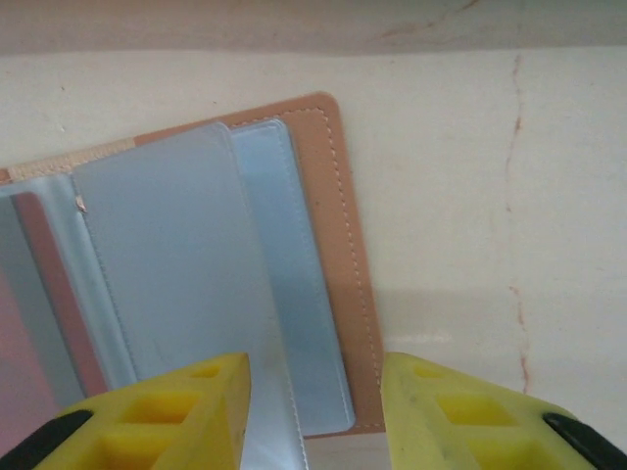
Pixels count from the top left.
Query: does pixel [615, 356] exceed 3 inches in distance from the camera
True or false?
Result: true
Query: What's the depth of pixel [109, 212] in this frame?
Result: 4.3 inches
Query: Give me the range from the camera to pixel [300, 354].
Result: 4.7 inches
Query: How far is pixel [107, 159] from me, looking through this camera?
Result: 4.3 inches
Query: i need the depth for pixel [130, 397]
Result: 2.7 inches
